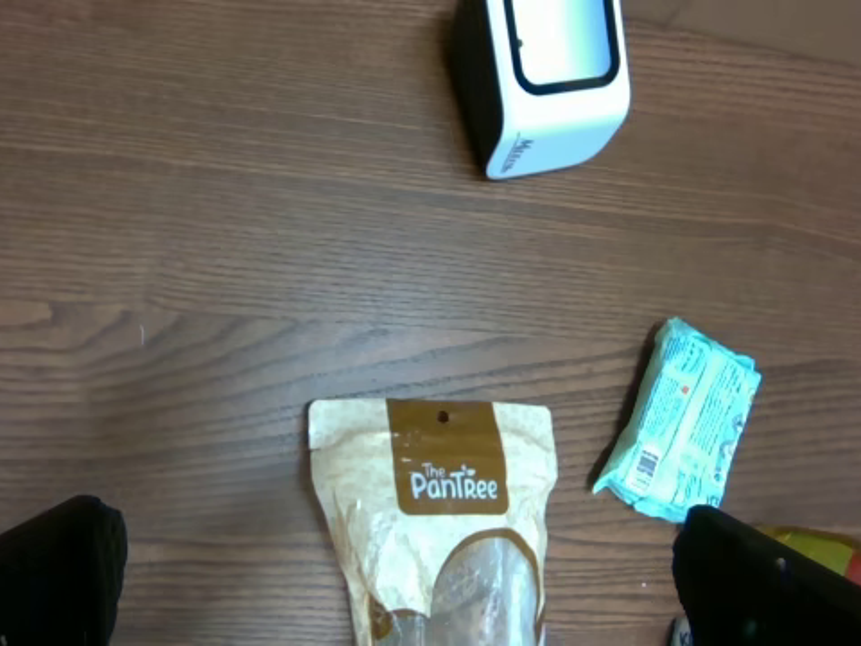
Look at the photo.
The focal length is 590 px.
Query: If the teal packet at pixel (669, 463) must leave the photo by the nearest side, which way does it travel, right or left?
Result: right
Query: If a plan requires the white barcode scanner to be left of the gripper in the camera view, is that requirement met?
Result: no
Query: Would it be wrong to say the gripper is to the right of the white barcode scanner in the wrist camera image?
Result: yes
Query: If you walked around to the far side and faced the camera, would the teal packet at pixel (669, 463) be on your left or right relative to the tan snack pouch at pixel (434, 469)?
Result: left
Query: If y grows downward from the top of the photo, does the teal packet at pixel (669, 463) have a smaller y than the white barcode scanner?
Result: no
